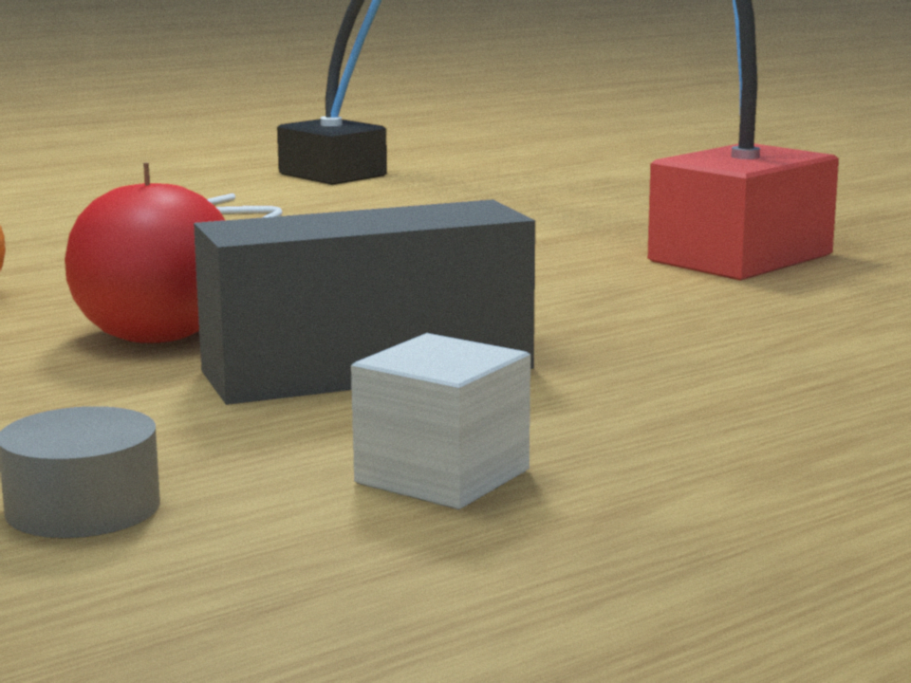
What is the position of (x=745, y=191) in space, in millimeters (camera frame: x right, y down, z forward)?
(149, -78, 810)

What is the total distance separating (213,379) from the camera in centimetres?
65.4

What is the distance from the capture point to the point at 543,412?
24.65 inches

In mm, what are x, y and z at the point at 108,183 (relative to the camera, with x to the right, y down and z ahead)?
(-242, -110, 1097)

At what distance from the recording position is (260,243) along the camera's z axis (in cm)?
62.3

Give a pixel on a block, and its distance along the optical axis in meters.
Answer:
(356,291), 0.643 meters

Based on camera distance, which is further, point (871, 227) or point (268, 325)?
point (871, 227)

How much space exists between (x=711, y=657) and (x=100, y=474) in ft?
0.669

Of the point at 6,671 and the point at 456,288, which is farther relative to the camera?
the point at 456,288

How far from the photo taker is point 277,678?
1.375ft

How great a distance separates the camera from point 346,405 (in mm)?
635

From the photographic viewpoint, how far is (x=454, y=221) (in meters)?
0.661

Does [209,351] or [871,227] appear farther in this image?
[871,227]

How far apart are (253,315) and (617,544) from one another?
19.9 centimetres

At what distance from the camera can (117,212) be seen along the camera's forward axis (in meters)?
0.688

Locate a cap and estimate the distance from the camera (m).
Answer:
(79, 471), 0.502 m

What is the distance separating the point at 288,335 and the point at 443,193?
0.433 m

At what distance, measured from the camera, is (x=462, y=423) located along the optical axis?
52.1 cm

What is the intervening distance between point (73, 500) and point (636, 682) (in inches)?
7.72
